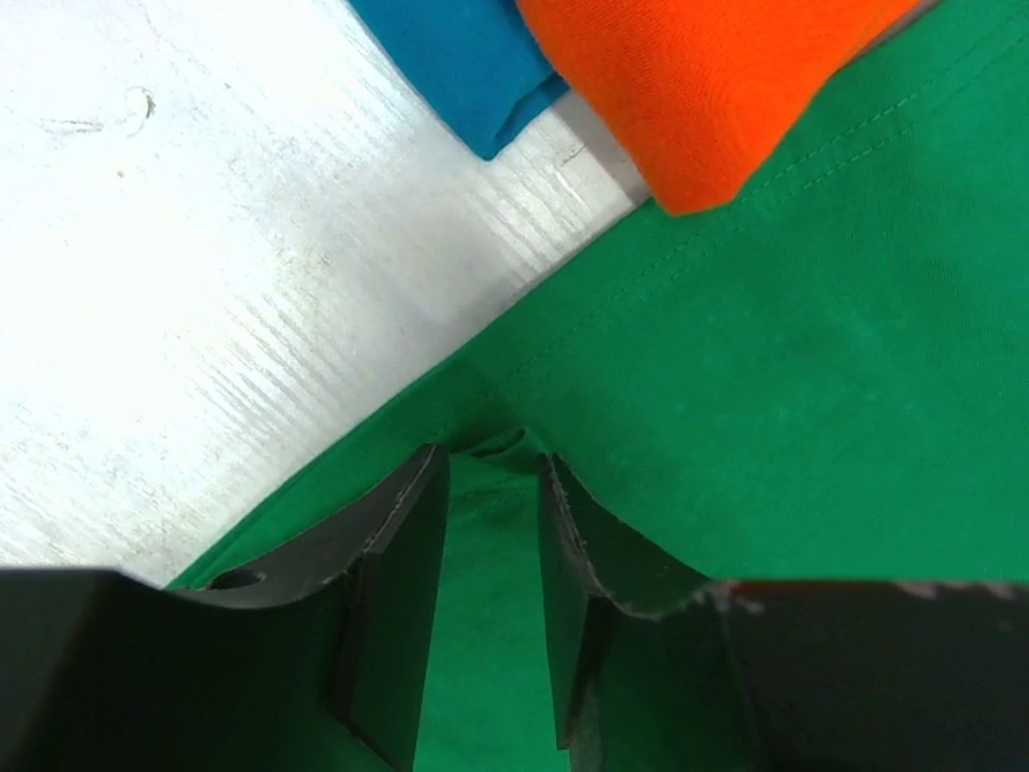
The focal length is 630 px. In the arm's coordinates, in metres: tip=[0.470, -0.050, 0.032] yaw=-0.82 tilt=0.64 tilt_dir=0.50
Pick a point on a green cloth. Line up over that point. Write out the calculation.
Green cloth: at (780, 378)
Going straight down, the gripper lands at: (483, 448)
Offset right in the picture: about 0.081 m
Offset up in the picture: about 0.015 m
Picture right, in the arm's axes = (cos(yaw), sin(yaw)) = (cos(-0.82), sin(-0.82)) = (0.682, -0.731)
Picture up, in the arm's axes = (-sin(yaw), cos(yaw)) = (0.731, 0.682)
Move = offset right * picture right + offset up * picture up = 0.081 * (0.682, -0.731) + 0.015 * (0.731, 0.682) = (0.066, -0.049) m
Goal = tip + move = (0.470, -0.050) + (0.066, -0.049) = (0.536, -0.099) m
Length of the move = sqrt(0.066^2 + (-0.049)^2) = 0.082 m
Lined up before the move (within 0.02 m)? 0.082 >= 0.02, so no
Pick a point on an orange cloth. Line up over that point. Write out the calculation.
Orange cloth: at (698, 84)
Going straight down, the gripper lands at: (483, 448)
Offset right in the picture: about 0.033 m
Offset up in the picture: about 0.080 m
Picture right, in the arm's axes = (cos(yaw), sin(yaw)) = (cos(-0.82), sin(-0.82)) = (0.682, -0.731)
Picture up, in the arm's axes = (-sin(yaw), cos(yaw)) = (0.731, 0.682)
Move = offset right * picture right + offset up * picture up = 0.033 * (0.682, -0.731) + 0.080 * (0.731, 0.682) = (0.081, 0.030) m
Goal = tip + move = (0.470, -0.050) + (0.081, 0.030) = (0.551, -0.020) m
Length of the move = sqrt(0.081^2 + 0.030^2) = 0.086 m
Lined up before the move (within 0.02 m)? 0.086 >= 0.02, so no
